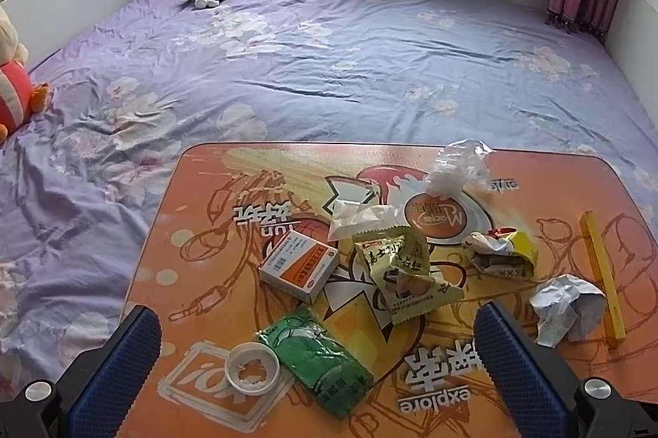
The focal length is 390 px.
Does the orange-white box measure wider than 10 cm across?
no
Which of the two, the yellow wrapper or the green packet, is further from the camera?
the yellow wrapper
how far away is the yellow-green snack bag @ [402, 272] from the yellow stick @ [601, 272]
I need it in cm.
21.0 cm
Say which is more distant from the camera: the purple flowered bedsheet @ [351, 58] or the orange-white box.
the purple flowered bedsheet
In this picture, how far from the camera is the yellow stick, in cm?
29.6 cm
